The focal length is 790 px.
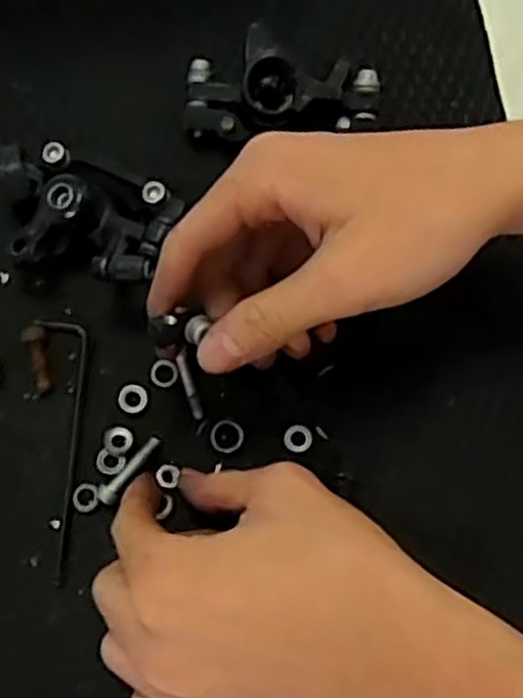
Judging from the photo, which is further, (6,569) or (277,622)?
(6,569)

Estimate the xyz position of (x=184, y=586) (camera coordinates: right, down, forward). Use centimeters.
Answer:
(-2.4, 7.3, 24.0)

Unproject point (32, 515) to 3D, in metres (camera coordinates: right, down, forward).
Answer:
(-0.094, 0.068, 0.320)

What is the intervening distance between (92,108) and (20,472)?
0.169 m

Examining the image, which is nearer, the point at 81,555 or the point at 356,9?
the point at 81,555

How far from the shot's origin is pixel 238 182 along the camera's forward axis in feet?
0.882

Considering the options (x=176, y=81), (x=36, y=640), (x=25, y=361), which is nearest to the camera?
(x=36, y=640)

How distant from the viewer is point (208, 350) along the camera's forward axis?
281 mm

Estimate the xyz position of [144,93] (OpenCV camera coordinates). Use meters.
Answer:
(-0.054, -0.119, 0.370)

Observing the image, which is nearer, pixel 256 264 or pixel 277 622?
pixel 277 622

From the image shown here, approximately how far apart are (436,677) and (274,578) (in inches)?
2.14

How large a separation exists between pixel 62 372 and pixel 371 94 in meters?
0.182

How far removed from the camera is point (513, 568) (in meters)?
0.324

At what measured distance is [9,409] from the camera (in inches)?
13.09

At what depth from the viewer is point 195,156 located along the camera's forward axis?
36.7 cm

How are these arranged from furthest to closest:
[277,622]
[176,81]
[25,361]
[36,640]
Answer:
[176,81] > [25,361] > [36,640] > [277,622]

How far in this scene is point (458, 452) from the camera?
1.087ft

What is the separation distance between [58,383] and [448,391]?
16.6 centimetres

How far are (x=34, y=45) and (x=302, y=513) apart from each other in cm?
24.9

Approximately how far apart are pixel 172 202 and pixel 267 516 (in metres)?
0.137

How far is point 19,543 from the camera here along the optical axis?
1.036 ft

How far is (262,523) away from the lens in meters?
0.258

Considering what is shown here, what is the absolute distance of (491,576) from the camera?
32.2cm
